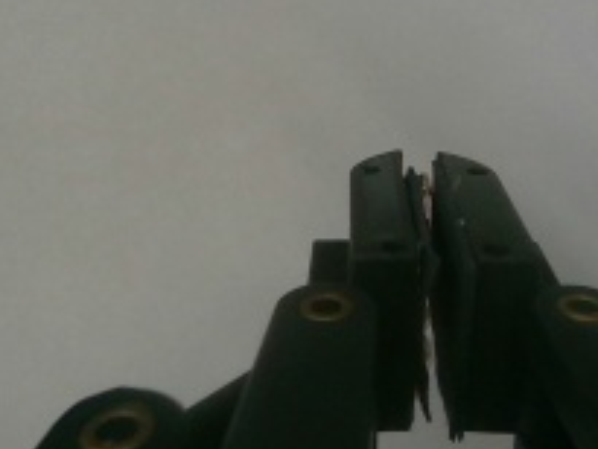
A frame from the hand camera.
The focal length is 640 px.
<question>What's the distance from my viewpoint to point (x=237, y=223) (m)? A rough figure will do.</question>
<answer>The depth is 0.18 m.</answer>
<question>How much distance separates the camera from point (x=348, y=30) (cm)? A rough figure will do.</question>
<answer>The depth is 21 cm.</answer>
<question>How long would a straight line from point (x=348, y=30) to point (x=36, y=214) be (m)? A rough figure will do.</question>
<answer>0.11 m</answer>
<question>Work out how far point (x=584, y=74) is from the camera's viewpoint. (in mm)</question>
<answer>187 mm or so.</answer>
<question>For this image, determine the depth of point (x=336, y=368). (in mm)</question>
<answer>I'd estimate 63 mm.</answer>
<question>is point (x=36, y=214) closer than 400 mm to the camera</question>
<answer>Yes</answer>
